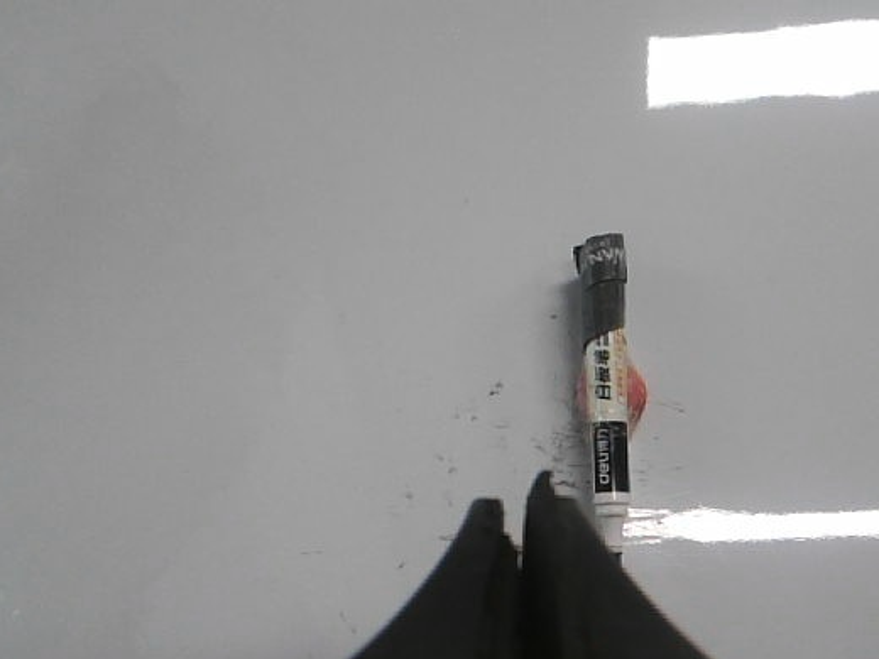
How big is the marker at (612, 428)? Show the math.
Physical span ≈ 12.7 cm
Endpoints: (598, 236), (622, 549)
Span in pixels = √((622 − 598)² + (549 − 236)²) = 314 px
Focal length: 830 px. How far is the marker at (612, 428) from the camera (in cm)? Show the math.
Distance from the camera = focal length × physical span ÷ span in pixels = 830 × 12.7 ÷ 314 = 33.6 cm
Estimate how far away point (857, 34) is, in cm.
39.3
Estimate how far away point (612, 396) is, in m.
0.330
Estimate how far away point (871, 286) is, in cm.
36.2
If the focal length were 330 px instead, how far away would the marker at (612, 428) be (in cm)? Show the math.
Distance from the camera = focal length × physical span ÷ span in pixels = 330 × 12.7 ÷ 314 = 13.3 cm
